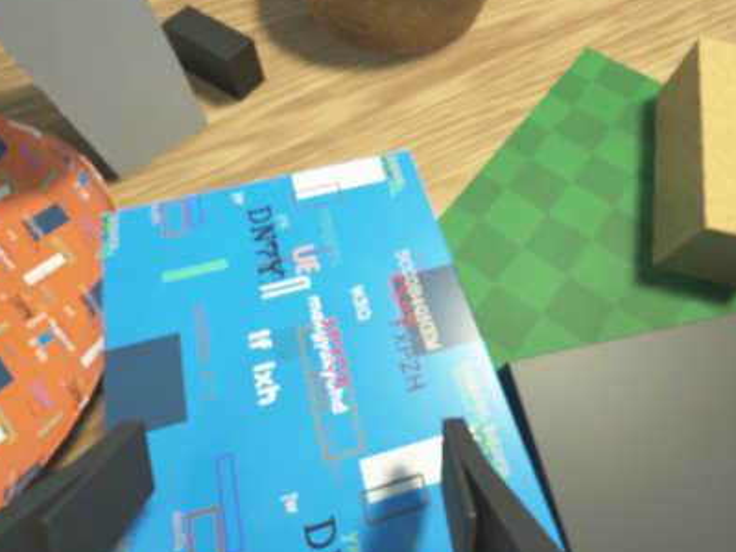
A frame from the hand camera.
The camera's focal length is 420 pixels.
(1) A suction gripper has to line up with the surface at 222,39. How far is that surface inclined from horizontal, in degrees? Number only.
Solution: 0
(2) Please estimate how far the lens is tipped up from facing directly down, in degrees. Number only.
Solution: 25
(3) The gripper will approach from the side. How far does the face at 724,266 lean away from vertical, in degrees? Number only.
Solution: 0
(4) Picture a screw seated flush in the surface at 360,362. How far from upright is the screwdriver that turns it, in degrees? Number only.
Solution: 0
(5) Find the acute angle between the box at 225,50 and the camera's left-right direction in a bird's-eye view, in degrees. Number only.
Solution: 36
